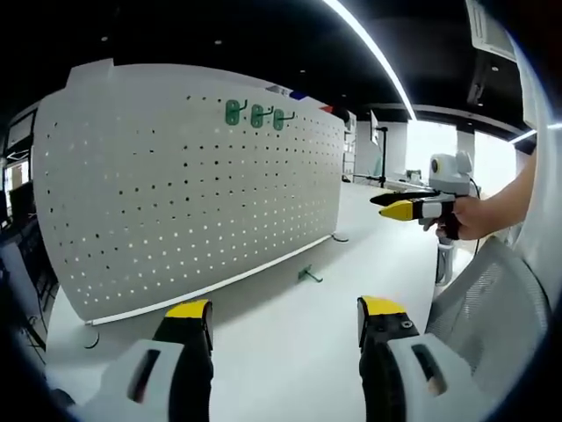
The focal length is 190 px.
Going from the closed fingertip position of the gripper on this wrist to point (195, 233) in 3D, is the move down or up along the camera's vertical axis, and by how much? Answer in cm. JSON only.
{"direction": "up", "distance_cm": 2.1}

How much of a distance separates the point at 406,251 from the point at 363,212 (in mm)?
422

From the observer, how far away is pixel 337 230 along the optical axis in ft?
2.098

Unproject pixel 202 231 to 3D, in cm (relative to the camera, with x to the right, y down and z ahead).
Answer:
(-13.3, 2.7, 28.5)

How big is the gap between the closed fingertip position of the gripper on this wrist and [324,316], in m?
0.200

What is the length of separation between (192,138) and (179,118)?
0.039 metres

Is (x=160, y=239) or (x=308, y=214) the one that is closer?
(x=160, y=239)

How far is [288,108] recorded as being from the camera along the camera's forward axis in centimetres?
34.1

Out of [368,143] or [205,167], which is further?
[368,143]

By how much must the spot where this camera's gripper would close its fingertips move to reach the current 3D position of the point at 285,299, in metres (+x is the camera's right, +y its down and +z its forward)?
(0.007, 0.102, 0.189)

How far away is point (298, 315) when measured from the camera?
276 mm

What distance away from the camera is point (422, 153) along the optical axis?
408.3 centimetres

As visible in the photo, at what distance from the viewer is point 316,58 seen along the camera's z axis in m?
2.266

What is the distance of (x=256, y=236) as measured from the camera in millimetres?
371

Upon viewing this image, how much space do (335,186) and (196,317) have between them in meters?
0.524

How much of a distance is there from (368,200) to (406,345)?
1.239 meters

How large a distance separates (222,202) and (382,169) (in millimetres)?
2230

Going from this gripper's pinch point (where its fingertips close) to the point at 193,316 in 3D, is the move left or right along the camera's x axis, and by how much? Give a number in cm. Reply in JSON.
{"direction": "left", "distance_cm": 4.5}

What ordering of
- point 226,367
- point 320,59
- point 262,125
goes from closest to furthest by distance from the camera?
point 226,367, point 262,125, point 320,59

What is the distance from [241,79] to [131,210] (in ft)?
10.678

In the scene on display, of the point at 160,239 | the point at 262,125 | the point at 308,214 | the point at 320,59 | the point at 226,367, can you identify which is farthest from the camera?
the point at 320,59

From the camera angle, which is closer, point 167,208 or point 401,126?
point 167,208

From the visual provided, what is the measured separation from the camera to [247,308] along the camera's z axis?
0.286 m

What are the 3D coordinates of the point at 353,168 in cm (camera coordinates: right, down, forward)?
(189.8, -126.9, 470.5)

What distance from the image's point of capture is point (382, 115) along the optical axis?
4.413 m

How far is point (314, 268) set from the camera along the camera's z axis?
16.36 inches

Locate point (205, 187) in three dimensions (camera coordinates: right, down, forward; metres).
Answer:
(-0.121, -0.043, 0.271)
